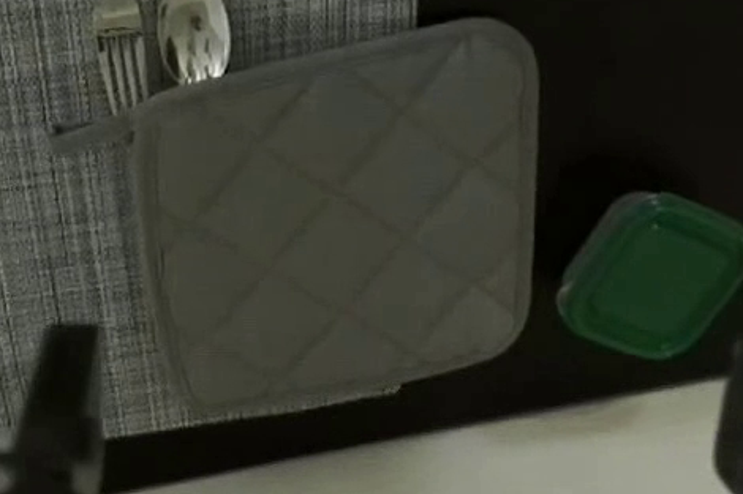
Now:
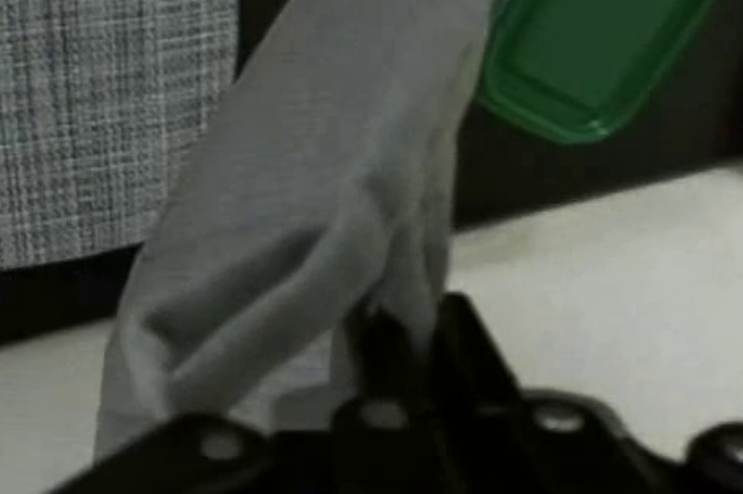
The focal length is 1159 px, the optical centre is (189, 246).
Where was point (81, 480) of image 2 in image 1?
on the gripper
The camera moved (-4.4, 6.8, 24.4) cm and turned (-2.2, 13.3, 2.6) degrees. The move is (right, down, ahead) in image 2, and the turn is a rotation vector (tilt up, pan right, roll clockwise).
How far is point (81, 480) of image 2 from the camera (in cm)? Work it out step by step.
In image 1: it moves with the camera, so can't triangulate
Estimated depth ≈ 11.4 cm
